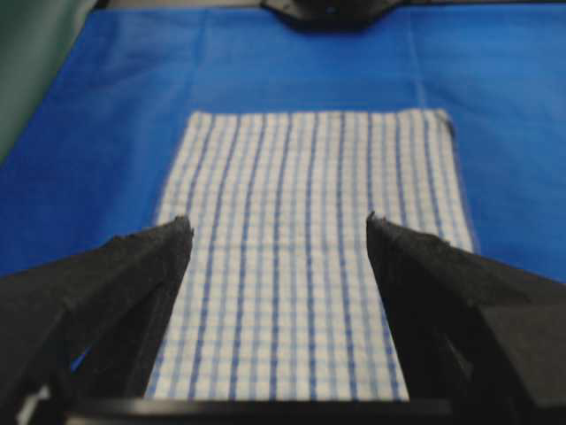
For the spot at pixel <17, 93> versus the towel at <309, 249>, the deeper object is the spot at pixel <17, 93>.
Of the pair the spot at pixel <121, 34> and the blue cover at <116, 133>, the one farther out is the spot at pixel <121, 34>.
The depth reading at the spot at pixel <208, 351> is 393 millimeters.
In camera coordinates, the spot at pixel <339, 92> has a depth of 605 millimeters.
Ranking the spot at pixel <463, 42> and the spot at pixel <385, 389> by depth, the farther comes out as the spot at pixel <463, 42>.
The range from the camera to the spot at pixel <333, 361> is 377 millimeters.
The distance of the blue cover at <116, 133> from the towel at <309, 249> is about 257 millimeters.
